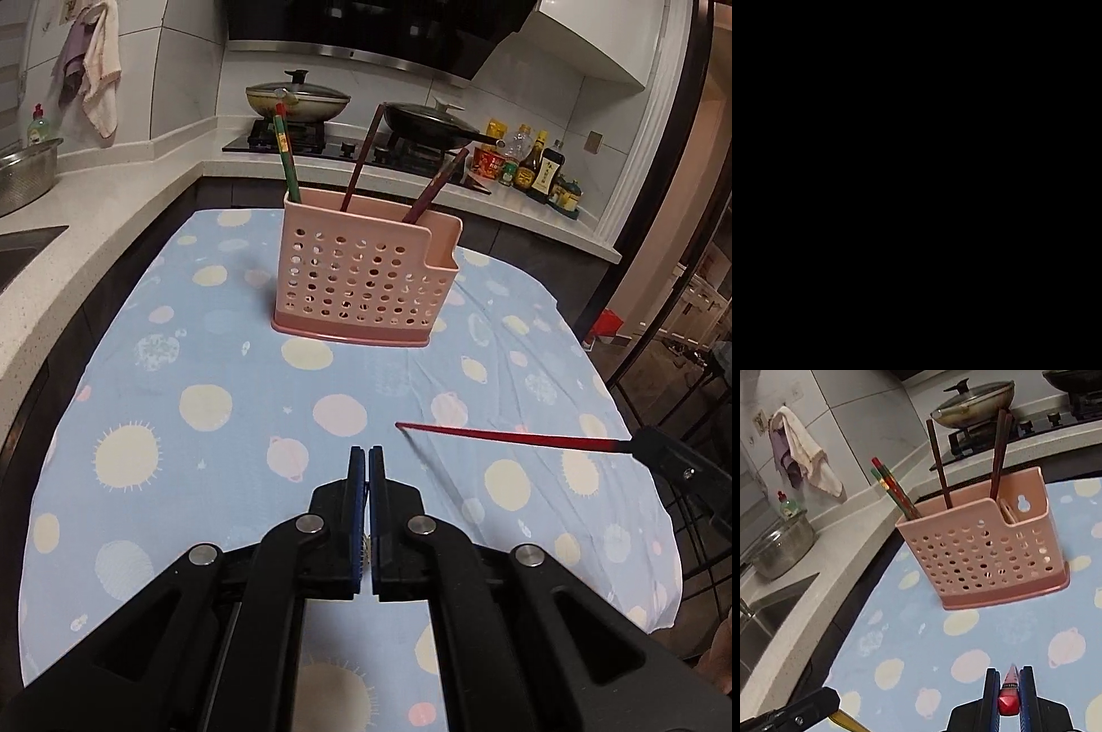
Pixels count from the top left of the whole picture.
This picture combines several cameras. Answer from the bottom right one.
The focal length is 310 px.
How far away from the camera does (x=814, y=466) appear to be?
99.8 centimetres

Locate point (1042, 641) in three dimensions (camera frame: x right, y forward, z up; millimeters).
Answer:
(129, 312, -97)

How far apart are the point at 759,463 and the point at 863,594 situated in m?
0.819

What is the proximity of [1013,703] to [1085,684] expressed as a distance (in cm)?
19.8

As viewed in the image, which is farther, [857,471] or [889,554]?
[857,471]

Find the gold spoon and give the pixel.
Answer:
(858, 726)

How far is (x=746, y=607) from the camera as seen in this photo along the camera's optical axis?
0.874m

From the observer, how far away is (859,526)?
881 mm

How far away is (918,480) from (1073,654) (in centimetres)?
81.4

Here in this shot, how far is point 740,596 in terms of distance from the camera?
969 millimetres

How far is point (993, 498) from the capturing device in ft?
1.208

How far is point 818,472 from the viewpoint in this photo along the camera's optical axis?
40.17 inches

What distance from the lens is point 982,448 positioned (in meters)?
0.965

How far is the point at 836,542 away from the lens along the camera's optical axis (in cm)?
87.8

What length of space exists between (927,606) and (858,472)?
659 millimetres

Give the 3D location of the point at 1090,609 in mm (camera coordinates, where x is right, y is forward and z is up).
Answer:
(187, 311, -63)

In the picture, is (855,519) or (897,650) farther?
(855,519)

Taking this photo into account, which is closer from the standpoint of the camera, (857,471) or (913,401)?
(857,471)
